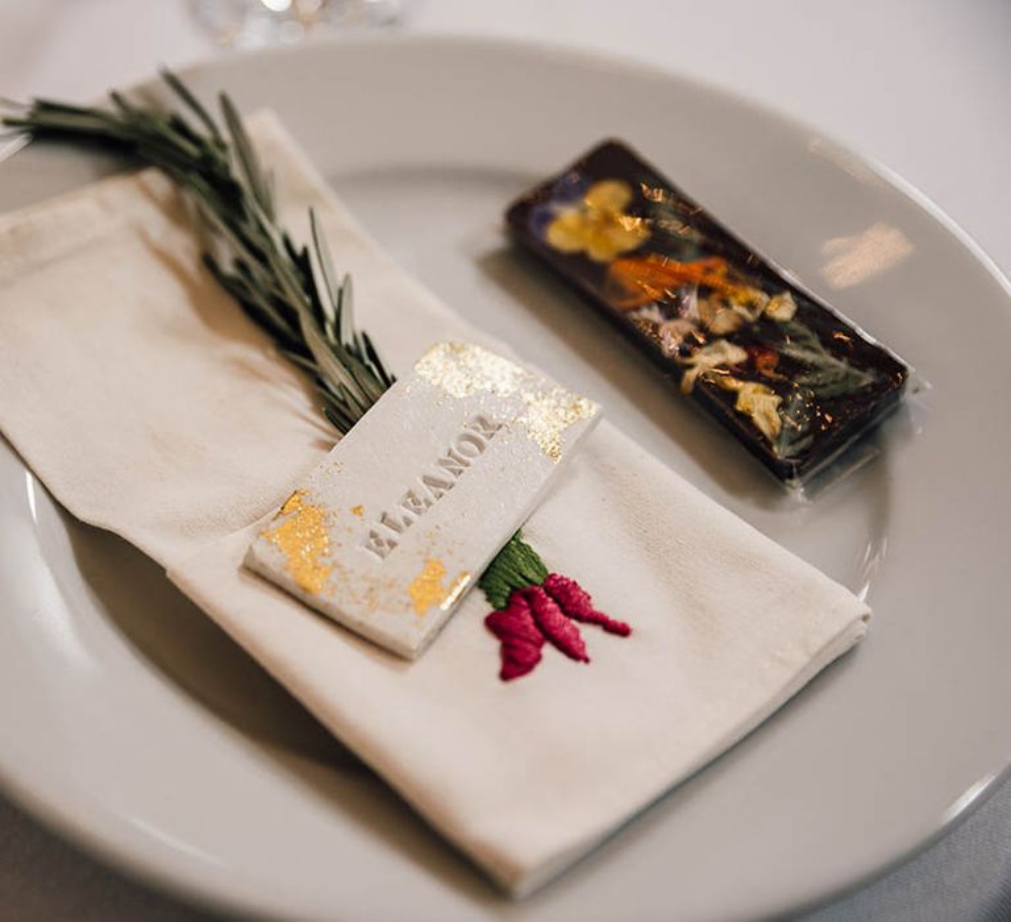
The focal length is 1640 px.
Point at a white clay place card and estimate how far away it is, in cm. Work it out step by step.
Pixel: (421, 495)
Edges: (308, 603), (548, 379)
Size in the image = √((548 − 308)² + (603 − 379)²) = 328 px
True size ≈ 7.5 cm
Depth = focal length × true size ÷ size in the image = 1640 × 7.5 ÷ 328 = 37.5 cm
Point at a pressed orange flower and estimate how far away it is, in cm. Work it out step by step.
Pixel: (670, 278)
Edges: (607, 277), (766, 297)
Size in the image = √((766 − 607)² + (297 − 277)²) = 160 px
True size ≈ 4.3 cm
Depth = focal length × true size ÷ size in the image = 1640 × 4.3 ÷ 160 = 44.1 cm
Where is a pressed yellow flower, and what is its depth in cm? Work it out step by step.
Pixel: (599, 224)
Edges: (548, 241), (640, 217)
Size in the image = √((640 − 548)² + (241 − 217)²) = 95 px
True size ≈ 2.6 cm
Depth = focal length × true size ÷ size in the image = 1640 × 2.6 ÷ 95 = 44.9 cm
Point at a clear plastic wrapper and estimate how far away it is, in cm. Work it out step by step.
Pixel: (712, 315)
Edges: (550, 181), (866, 453)
Size in the image = √((866 − 550)² + (453 − 181)²) = 417 px
True size ≈ 10.9 cm
Depth = focal length × true size ÷ size in the image = 1640 × 10.9 ÷ 417 = 42.9 cm
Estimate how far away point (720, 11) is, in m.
0.585
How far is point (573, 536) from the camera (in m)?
0.386
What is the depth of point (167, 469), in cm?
39.8
